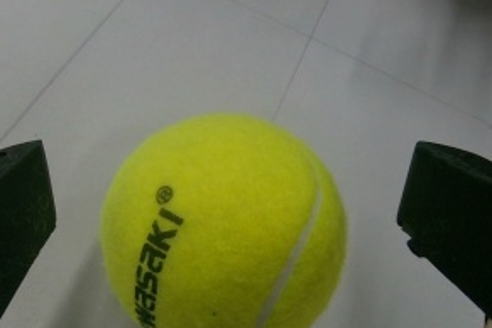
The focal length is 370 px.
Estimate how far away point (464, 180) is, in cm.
7.5
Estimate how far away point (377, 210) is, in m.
0.158
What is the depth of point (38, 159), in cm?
8.3
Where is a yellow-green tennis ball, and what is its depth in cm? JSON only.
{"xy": [224, 215], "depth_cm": 7.5}
